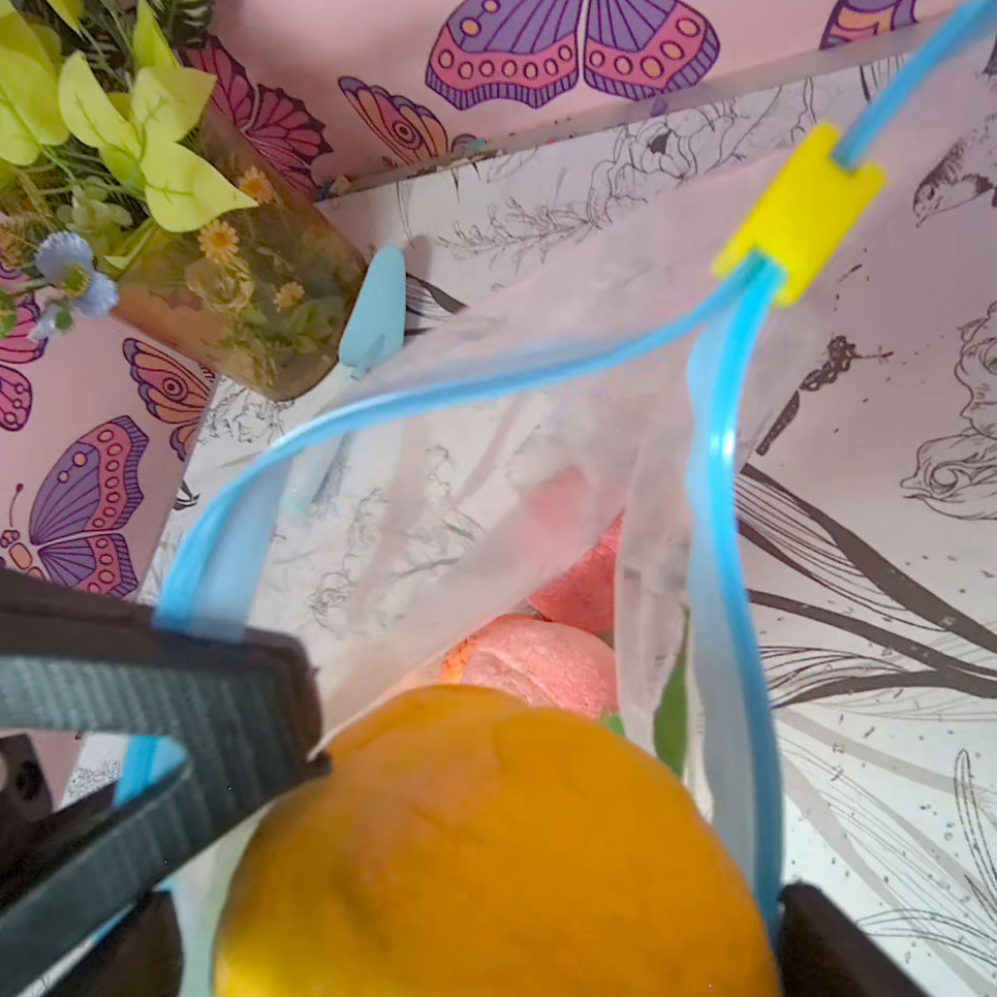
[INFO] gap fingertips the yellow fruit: 0.021m
